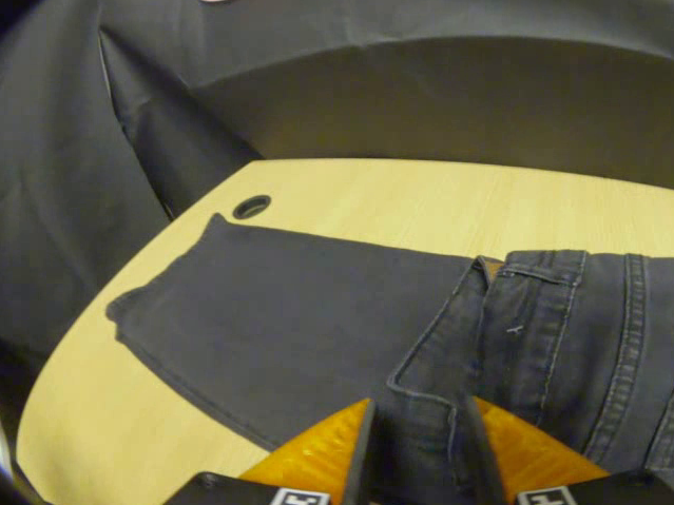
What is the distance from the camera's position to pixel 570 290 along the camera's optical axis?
156 mm

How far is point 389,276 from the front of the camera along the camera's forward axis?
0.25m

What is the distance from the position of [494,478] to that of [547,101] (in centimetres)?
36.1

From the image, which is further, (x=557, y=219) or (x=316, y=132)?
(x=316, y=132)

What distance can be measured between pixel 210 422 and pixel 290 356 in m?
0.08

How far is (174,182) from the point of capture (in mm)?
629

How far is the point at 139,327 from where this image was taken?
0.916 feet

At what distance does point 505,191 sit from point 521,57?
0.543 ft

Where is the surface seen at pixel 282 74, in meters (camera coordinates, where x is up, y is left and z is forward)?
(0.256, 0.085, 0.378)

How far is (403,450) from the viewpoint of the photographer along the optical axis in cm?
13.8

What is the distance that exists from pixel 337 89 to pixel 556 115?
0.26m

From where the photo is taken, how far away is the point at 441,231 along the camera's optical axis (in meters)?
0.29

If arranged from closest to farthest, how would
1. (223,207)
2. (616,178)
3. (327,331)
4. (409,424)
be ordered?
(409,424) < (327,331) < (616,178) < (223,207)

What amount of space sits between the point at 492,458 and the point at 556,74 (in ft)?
1.16

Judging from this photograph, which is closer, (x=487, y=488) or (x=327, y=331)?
(x=487, y=488)

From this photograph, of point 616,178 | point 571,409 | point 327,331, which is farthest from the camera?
point 616,178

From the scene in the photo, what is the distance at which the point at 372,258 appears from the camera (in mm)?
268

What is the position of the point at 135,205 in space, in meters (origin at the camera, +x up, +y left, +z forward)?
(0.117, 0.446, 0.635)

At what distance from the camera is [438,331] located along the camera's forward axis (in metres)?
0.19

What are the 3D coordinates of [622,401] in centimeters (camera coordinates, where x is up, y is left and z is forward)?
(-8.0, -12.8, 10.0)

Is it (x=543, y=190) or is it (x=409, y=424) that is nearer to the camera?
(x=409, y=424)

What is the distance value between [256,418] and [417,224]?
0.23 meters

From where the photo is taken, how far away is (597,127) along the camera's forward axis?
25.4 centimetres
